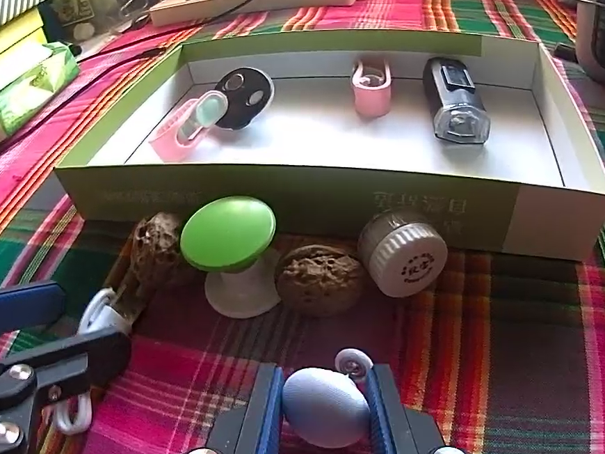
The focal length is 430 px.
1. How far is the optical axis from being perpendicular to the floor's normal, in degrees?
44 degrees
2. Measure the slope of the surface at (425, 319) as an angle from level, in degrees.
0 degrees
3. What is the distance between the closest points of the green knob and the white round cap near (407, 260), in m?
0.031 m
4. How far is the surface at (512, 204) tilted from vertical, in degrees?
1 degree
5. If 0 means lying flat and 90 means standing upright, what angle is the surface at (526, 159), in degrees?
1 degree
